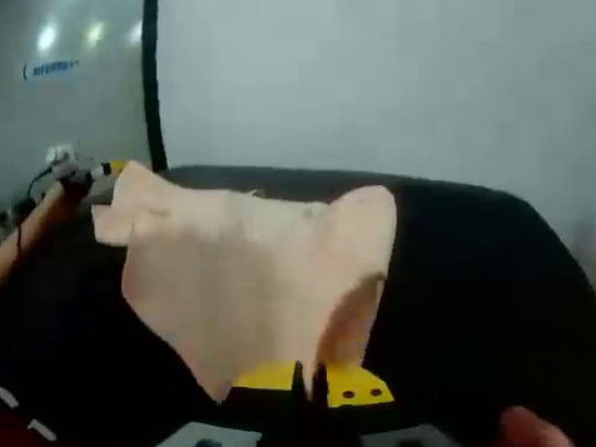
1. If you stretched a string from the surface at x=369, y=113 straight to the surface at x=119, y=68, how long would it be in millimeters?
Approximately 973 millimetres.
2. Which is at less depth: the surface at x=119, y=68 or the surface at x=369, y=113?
The surface at x=369, y=113.
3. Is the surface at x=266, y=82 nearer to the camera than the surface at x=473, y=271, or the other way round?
It looks like the surface at x=473, y=271 is nearer.
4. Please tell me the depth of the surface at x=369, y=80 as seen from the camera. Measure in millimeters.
Looks like 544 millimetres.
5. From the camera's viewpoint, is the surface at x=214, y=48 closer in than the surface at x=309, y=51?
Nope.
